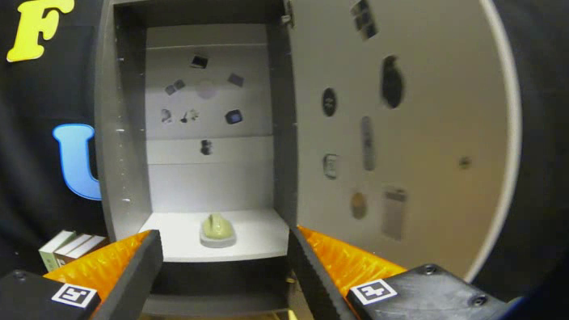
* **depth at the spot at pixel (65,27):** 20.0in
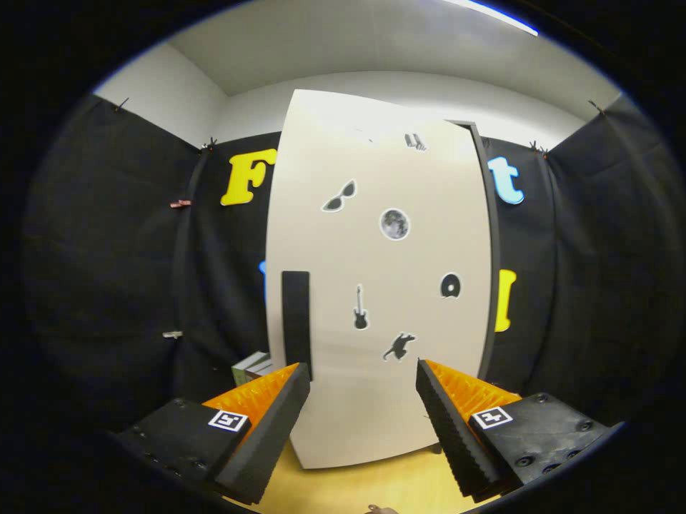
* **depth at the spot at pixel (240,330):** 31.3in
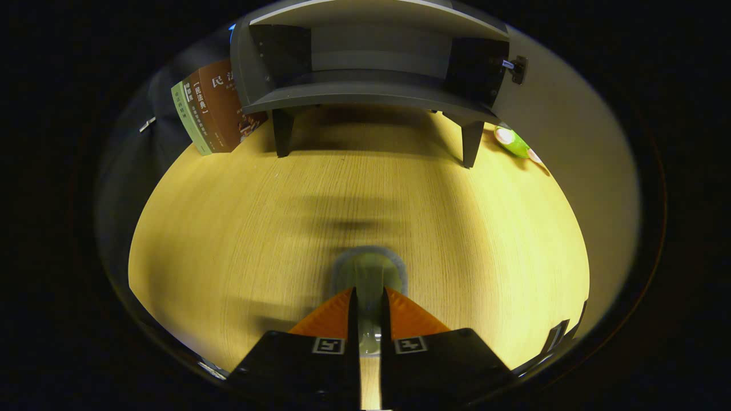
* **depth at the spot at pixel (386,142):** 11.4in
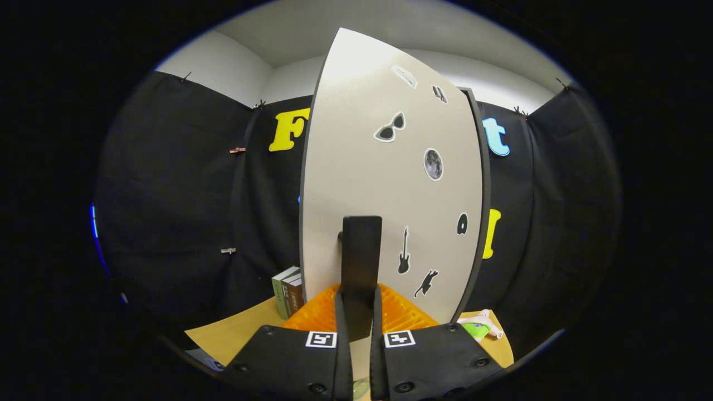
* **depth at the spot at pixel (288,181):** 34.4in
